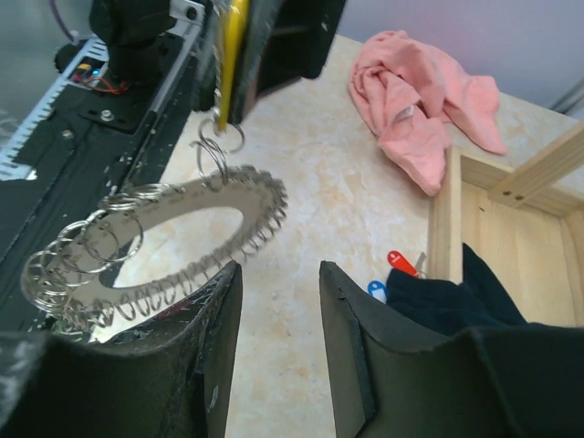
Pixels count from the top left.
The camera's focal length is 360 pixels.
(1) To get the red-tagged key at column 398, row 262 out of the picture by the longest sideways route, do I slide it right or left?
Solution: left
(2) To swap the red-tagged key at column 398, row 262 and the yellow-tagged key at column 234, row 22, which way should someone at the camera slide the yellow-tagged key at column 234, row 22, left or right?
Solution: right
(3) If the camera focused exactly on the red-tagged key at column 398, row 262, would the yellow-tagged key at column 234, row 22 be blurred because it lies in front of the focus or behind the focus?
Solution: in front of the focus
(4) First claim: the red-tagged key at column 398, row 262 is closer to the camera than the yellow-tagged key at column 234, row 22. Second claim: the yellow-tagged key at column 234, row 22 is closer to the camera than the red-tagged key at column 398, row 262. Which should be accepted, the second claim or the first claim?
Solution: the second claim
